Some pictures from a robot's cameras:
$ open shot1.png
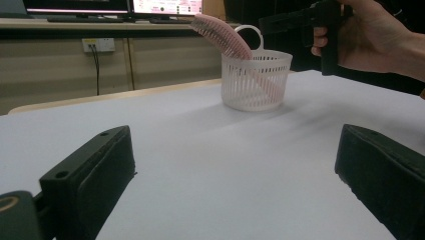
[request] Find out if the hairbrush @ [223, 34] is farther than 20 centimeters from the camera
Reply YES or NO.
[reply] YES.
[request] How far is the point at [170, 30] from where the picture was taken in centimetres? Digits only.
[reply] 129.6
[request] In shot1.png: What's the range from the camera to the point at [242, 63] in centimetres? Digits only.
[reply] 36.1
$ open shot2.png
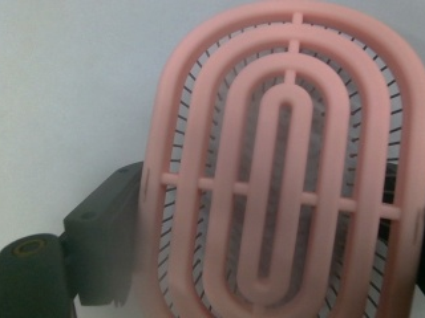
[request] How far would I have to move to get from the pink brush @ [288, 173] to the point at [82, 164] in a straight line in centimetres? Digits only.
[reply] 9.3
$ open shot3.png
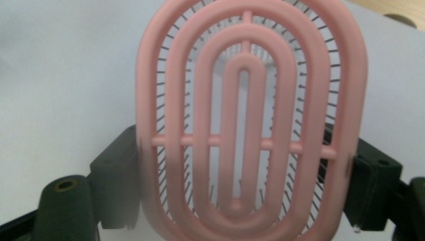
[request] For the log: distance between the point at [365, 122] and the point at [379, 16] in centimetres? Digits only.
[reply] 15.5
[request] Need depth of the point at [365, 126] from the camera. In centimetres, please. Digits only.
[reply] 21.1
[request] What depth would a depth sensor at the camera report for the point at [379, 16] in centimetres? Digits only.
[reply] 27.0
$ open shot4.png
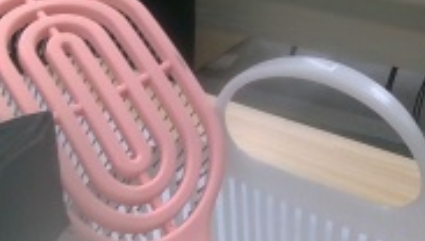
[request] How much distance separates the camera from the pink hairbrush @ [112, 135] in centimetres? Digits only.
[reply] 18.3
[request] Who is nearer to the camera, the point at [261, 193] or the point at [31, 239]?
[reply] point at [31, 239]
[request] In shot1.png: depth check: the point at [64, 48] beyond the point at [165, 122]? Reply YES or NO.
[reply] YES.
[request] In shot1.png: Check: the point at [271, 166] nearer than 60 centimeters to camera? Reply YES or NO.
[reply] YES.
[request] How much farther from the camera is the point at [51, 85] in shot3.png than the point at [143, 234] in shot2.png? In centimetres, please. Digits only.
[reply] 19.4
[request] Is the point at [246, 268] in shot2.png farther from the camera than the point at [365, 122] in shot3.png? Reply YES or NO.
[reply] NO.
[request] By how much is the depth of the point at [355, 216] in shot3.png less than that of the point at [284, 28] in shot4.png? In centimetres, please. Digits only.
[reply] 152.6
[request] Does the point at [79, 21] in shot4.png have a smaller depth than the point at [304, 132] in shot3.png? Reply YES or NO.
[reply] NO.
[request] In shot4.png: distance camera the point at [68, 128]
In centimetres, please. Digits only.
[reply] 17.7
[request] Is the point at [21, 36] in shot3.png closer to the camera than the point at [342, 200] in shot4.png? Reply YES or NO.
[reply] NO.
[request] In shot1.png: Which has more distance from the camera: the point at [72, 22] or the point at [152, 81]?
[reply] point at [152, 81]
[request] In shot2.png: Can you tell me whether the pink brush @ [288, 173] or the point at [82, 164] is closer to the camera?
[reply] pink brush @ [288, 173]
